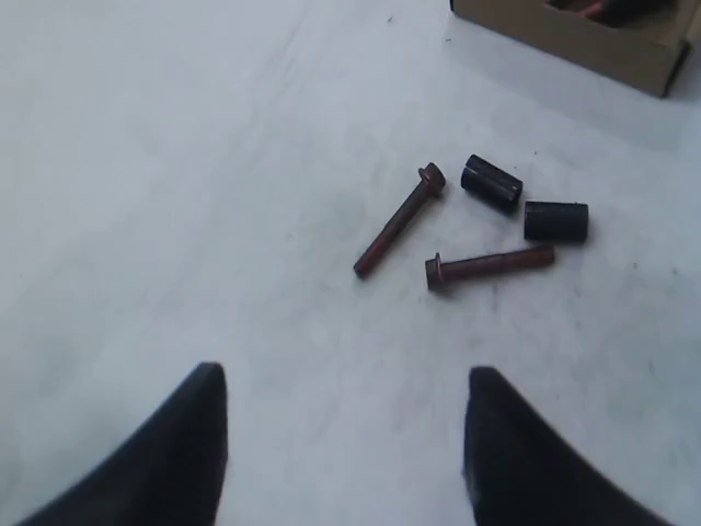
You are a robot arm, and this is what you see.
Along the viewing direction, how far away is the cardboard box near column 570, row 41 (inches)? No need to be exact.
roughly 13 inches

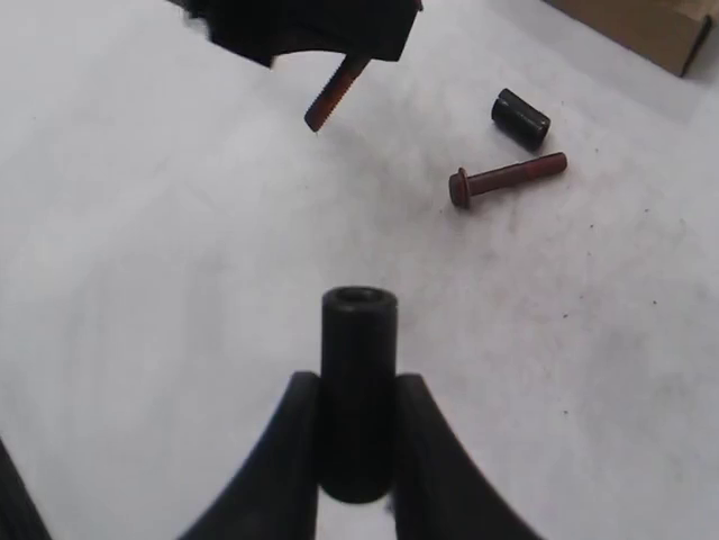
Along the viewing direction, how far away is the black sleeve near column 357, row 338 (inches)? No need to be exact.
roughly 4 inches

